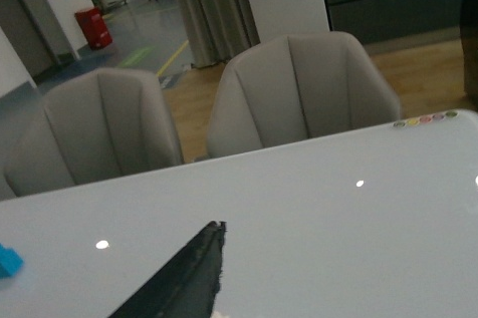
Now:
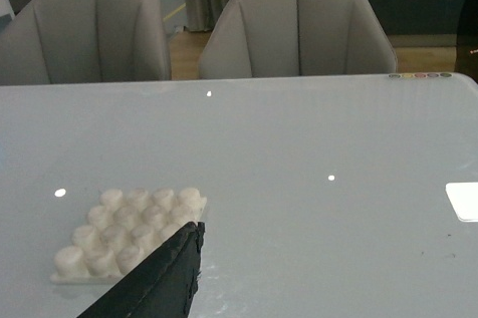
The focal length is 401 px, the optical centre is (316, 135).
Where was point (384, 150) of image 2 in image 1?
[397, 222]
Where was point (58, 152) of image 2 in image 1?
[85, 268]
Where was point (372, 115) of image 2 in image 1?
[381, 178]
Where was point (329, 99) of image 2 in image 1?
[337, 163]
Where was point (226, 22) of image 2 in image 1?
[225, 92]
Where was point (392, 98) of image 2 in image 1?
[399, 152]
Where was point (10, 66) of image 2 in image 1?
[31, 165]
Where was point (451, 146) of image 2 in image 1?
[464, 207]
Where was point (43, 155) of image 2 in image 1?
[72, 274]
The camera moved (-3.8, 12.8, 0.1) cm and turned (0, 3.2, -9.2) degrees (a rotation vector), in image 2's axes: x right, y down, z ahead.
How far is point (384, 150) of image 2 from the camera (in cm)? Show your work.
In image 1: (397, 222)
Lens distortion: small
Corrected for the turn = (397, 222) rotated by (0, -3.2, 9.2) degrees = (359, 231)
Disparity in y = 231 - 150 = 81 px
Pixels from centre = 231 - 135 = 96 px
Depth = (focal length * move down - pixels from centre * move ahead) / disparity = (401 * 12.8 - 96 * 0.1) / 81 = (5132.8 - 9.6) / 81 = 5123.2 / 81 = 63.2 cm
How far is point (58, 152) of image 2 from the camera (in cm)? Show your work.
In image 1: (85, 268)
Lens distortion: small
Corrected for the turn = (85, 268) rotated by (0, -3.2, 9.2) degrees = (35, 231)
Disparity in y = 231 - 152 = 79 px
Pixels from centre = 231 - 135 = 96 px
Depth = (focal length * move down - pixels from centre * move ahead) / disparity = (401 * 12.8 - 96 * 0.1) / 79 = (5132.8 - 9.6) / 79 = 5123.2 / 79 = 64.9 cm
